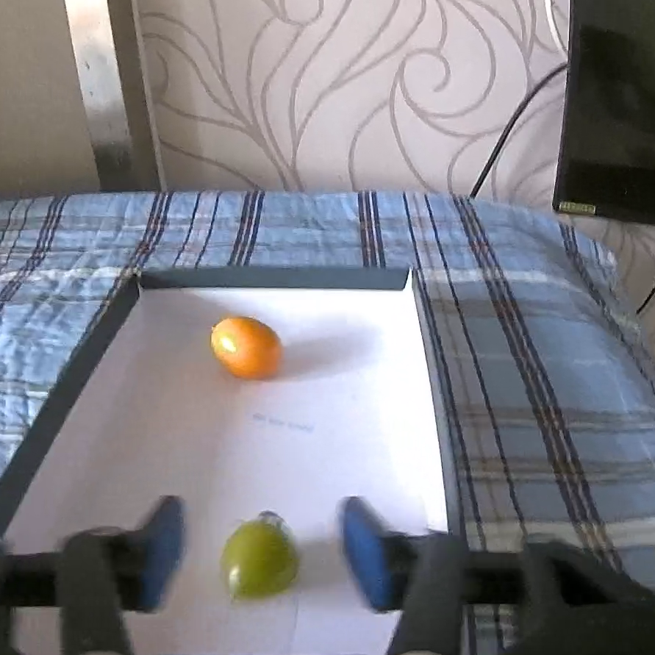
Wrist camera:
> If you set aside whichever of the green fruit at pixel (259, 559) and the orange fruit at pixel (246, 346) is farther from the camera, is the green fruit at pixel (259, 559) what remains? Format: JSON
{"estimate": "yes"}
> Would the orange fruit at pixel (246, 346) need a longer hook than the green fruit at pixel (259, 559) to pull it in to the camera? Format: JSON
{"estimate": "yes"}
